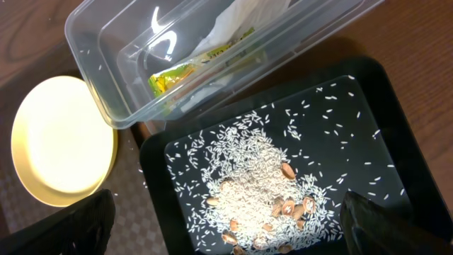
If this picture were projected onto a translucent screen, which side would the yellow plate at pixel 64,137 be on for someone watching from behind it: right or left?
Answer:
Right
Suppose you stand behind the camera facing the same way. Which shoulder, left or right, is the yellow plate at pixel 64,137 farther from?
Answer:
Right
With 12 o'clock as straight ahead, which is closer to the direction of the black tray at pixel 428,216 for a viewer at the camera looking where it looks: 3 o'clock or 9 o'clock?
Answer:
3 o'clock
